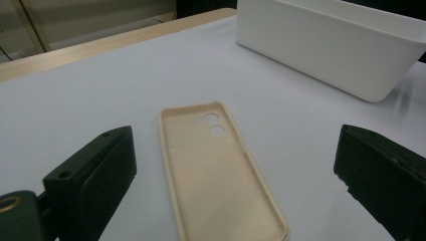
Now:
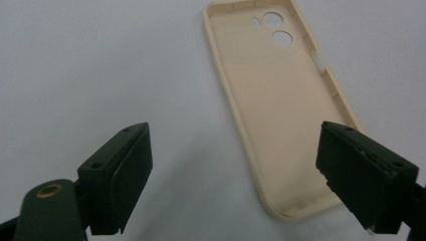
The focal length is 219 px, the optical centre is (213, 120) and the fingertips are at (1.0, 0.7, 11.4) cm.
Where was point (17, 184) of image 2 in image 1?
out of view
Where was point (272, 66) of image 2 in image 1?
[207, 150]
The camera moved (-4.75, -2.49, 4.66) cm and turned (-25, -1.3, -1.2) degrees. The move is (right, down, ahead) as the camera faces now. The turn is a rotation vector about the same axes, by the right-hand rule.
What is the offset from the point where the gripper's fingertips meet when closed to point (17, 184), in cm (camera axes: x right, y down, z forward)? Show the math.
Match in image 1: out of view, so can't triangulate
Depth ≈ 12.9 cm
Right of the camera ≈ -11.7 cm
Down from the camera ≈ 3.8 cm
Offset = (right, down, depth) - fingertips = (-11.7, 3.8, 12.9) - (1.0, 0.7, 11.4) = (-12.7, 3.1, 1.5) cm
Would closing now pinch that exact spot? no
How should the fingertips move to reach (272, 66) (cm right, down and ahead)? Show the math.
Match in image 1: (207, 150)
Lens distortion: small
Corrected for the turn = (207, 150) rotated by (25, 1.3, 1.2) degrees = (212, 52)
Disparity in x = 212 - 272 = -60 px
Pixels from centre = 212 - 213 = -1 px
Depth = (focal length * move right - pixels from centre * move ahead) / disparity = (219 * (-4.75) - (-1) * 4.66) / (-60) = (-1040.25 - (-4.66)) / (-60) = -1035.59 / (-60) = 17.3 cm
Right of the camera = (x - centre x) * depth / focal length = (272 - 213) * 17.3 / 219 = 4.7 cm
Down from the camera = (y - centre y) * depth / focal length = (66 - 120) * 17.3 / 219 = -4.3 cm
Offset = (right, down, depth) - fingertips = (4.7, -4.3, 17.3) - (1.0, 0.7, 11.4) = (3.7, -5.0, 5.9) cm
Would closing now pinch that exact spot? no
